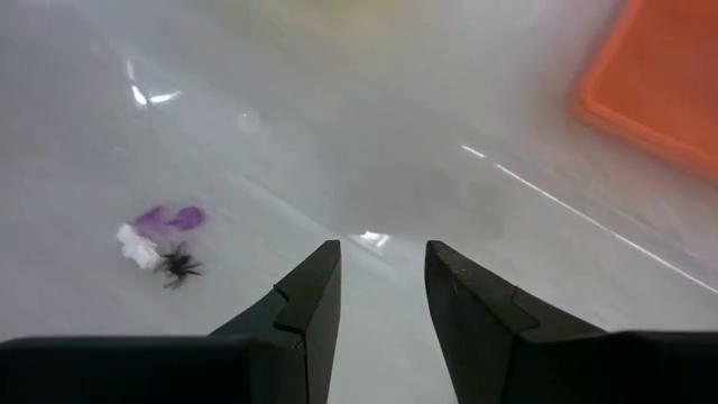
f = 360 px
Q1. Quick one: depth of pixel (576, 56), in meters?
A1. 0.201

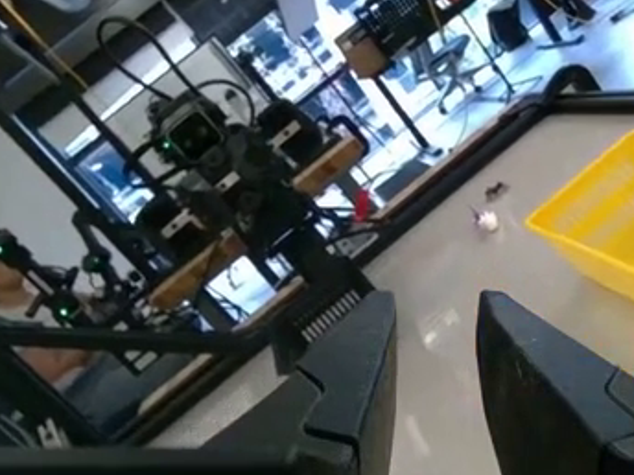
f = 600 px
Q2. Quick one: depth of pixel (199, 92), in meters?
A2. 0.594

